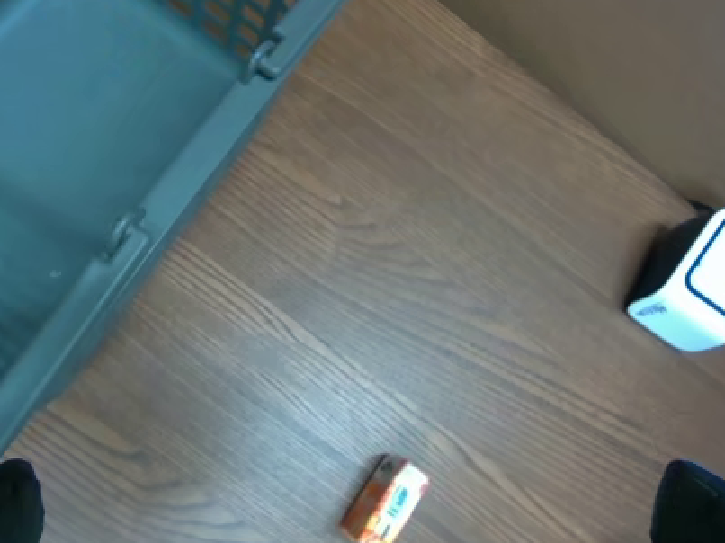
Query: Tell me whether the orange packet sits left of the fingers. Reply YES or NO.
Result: NO
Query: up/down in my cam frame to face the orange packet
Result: Down
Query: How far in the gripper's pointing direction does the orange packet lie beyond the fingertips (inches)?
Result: 10.8 inches
